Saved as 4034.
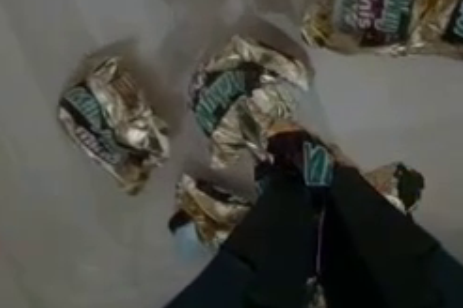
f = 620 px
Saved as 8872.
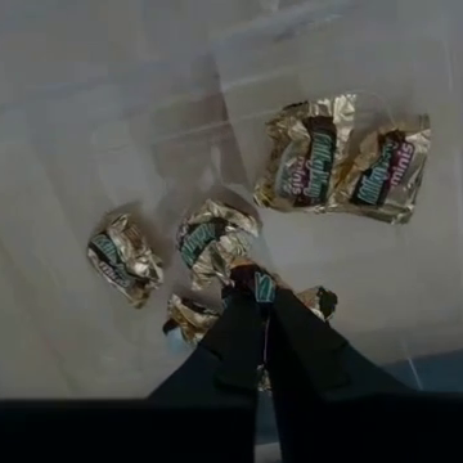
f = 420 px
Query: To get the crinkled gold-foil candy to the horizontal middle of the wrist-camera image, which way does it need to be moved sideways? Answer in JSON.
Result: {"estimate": "right"}
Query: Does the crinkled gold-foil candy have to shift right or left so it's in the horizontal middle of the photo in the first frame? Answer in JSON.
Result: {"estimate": "right"}
